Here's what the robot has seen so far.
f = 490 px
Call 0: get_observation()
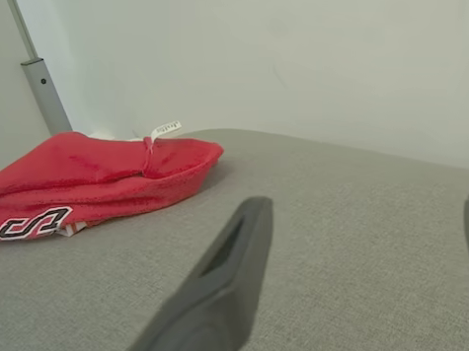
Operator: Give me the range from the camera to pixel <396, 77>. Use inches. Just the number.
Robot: 24.0
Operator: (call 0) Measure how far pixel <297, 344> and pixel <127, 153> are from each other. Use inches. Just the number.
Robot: 10.8
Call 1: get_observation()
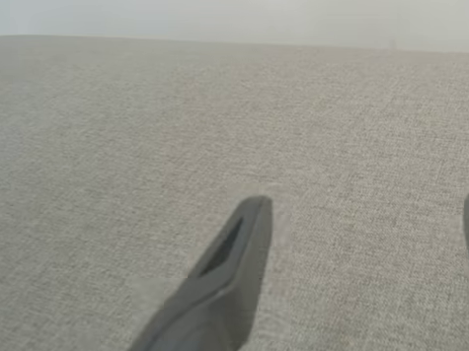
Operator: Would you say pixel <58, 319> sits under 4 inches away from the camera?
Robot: no
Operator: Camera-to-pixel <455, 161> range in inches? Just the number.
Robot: 7.8
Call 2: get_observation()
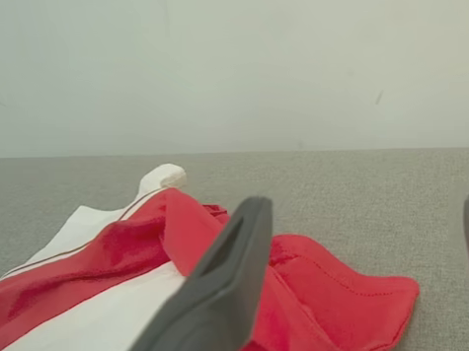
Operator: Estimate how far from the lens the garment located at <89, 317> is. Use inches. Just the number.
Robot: 10.9
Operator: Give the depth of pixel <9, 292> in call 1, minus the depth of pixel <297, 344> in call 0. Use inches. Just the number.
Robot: -2.6
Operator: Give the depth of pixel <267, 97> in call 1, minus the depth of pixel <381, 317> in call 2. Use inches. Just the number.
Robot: 1.6
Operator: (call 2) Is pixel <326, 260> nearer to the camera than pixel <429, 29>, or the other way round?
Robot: pixel <326, 260>
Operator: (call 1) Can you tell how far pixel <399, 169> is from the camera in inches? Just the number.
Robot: 8.0
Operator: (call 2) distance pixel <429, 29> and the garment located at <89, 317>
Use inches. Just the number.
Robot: 17.9
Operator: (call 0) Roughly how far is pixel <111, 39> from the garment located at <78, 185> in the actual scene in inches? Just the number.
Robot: 24.6
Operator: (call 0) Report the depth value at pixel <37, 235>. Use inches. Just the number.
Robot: 18.8
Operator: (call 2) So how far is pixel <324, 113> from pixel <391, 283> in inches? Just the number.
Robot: 15.4
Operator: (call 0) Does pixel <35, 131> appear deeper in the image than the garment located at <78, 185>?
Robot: yes
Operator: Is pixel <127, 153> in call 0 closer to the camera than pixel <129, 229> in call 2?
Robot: no
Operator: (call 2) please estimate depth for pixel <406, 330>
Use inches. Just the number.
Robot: 10.3
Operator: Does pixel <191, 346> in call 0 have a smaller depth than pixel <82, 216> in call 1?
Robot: yes
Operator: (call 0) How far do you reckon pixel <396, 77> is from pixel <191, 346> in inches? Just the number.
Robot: 23.3
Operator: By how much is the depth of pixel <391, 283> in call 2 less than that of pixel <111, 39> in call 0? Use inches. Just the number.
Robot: 30.3
